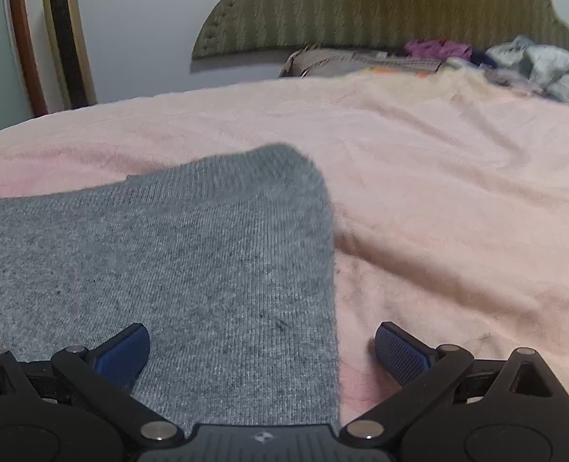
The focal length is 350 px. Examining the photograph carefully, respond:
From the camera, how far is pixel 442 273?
145 millimetres

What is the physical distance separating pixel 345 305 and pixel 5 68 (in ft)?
5.682

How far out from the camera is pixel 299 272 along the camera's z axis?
0.163 metres

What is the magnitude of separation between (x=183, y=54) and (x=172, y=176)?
1295 mm

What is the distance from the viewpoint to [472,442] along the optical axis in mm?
47

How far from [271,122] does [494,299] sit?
12.05 inches

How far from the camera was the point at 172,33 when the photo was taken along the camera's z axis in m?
1.226

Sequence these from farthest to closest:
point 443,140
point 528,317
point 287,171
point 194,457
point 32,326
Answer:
point 443,140 > point 287,171 > point 32,326 > point 528,317 > point 194,457

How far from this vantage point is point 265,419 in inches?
4.40

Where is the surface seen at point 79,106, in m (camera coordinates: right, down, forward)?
(-0.802, -0.501, 1.141)

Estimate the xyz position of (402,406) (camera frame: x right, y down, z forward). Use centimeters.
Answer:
(2.5, 3.6, 6.2)

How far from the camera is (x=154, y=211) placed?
8.45 inches

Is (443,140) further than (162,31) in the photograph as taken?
No

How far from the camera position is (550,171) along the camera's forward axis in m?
0.244

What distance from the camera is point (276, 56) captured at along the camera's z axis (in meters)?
1.333

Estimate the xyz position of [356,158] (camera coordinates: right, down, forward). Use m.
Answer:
(0.059, -0.059, 0.276)

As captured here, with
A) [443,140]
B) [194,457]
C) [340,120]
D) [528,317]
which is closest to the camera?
[194,457]

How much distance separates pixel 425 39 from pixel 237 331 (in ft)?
5.187

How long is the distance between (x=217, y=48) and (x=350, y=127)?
1.170 metres

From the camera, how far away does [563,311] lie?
11.5 cm

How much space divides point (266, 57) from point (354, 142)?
1217 mm

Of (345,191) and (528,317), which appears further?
(345,191)

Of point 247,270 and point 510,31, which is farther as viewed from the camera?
point 510,31
